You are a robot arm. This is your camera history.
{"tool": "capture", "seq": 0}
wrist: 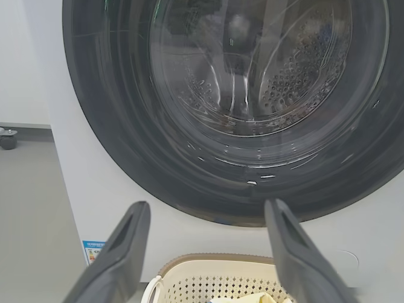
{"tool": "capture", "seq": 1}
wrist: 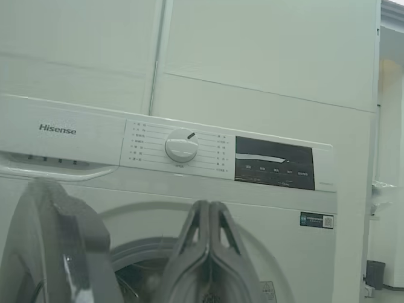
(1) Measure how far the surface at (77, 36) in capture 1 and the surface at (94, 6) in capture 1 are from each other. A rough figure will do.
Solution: 12 centimeters
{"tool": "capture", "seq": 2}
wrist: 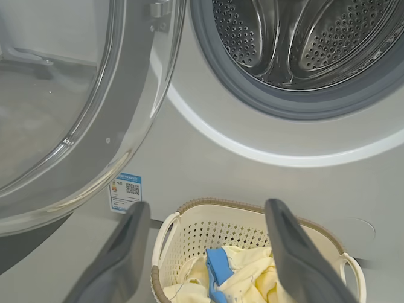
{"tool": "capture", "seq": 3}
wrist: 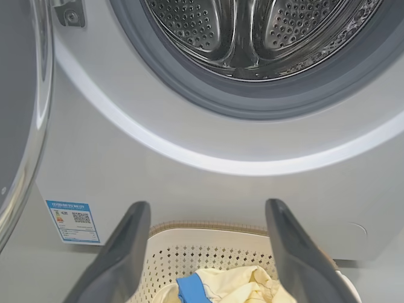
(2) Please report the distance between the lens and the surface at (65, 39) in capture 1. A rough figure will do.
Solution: 92 centimeters
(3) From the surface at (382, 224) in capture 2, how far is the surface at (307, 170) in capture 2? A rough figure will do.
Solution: 19 centimeters
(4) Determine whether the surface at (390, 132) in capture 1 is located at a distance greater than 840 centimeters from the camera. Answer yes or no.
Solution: no
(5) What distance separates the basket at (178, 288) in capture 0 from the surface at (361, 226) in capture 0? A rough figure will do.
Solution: 32 centimeters
